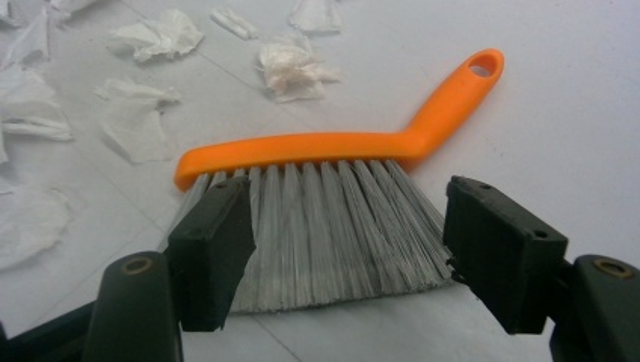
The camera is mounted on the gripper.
- Guess how far the orange-handled brush at pixel [338, 148] is from the lens.
A) 395 mm
B) 155 mm
C) 248 mm
- B
- 90 mm: is the scraps at pixel [293, 68] farther than that from the camera?
A) No
B) Yes
- B
- How far into the scene is the spot at pixel [411, 306], counting from the camera?
A) 137 mm
B) 233 mm
- A
